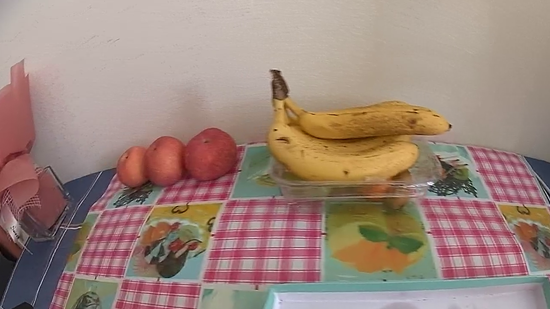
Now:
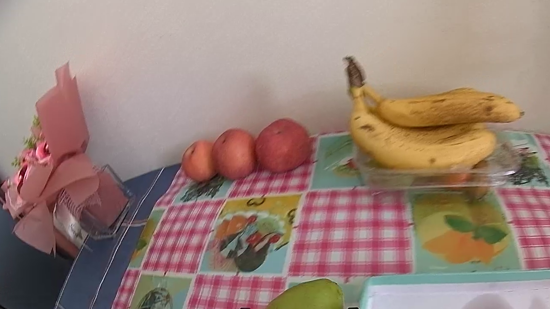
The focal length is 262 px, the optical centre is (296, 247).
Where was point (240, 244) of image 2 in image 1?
[162, 250]
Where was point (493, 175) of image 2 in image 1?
[414, 186]
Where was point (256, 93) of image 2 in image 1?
[190, 102]
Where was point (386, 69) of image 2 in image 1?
[317, 81]
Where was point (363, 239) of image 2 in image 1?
[275, 248]
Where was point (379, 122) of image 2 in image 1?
[298, 134]
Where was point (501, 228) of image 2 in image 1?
[418, 238]
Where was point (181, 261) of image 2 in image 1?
[110, 266]
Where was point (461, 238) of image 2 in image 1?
[373, 248]
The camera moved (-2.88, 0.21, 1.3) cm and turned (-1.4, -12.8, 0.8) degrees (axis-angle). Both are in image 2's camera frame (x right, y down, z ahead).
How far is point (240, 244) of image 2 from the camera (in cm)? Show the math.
Same point in image 1: (162, 250)
Lens distortion: too large to triangulate
Depth ≈ 31.1 cm
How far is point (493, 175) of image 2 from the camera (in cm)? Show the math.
Same point in image 1: (414, 186)
Lens distortion: too large to triangulate
Depth ≈ 19.1 cm
